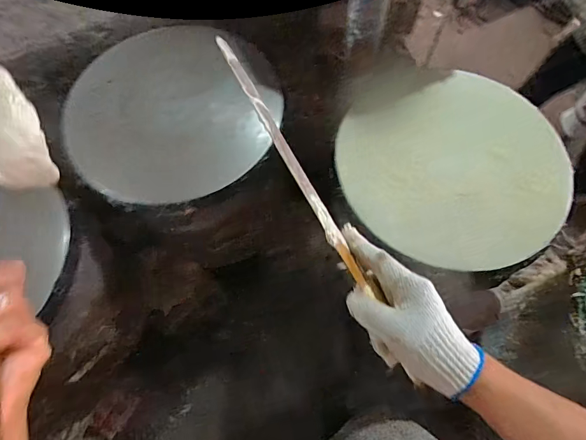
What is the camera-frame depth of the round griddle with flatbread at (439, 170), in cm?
66.4
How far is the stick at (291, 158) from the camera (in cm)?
40.7
